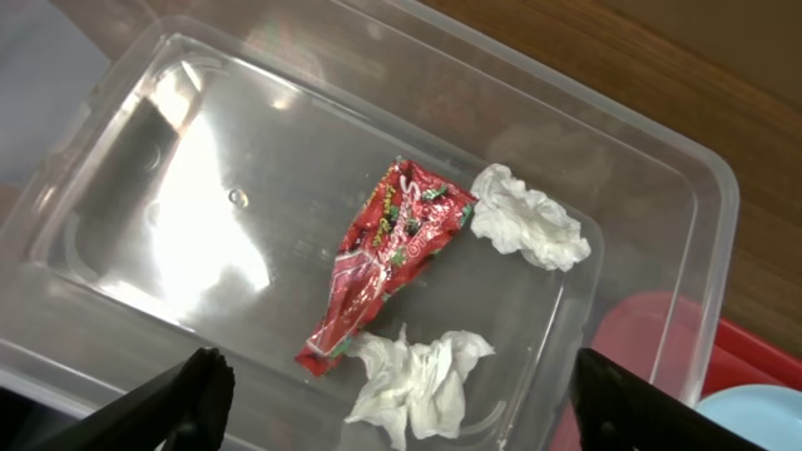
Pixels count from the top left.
the light blue bowl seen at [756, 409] in-plane end effector correction:
right by 23.0 cm and down by 14.8 cm
end effector approach offset of the light blue bowl:
11.2 cm
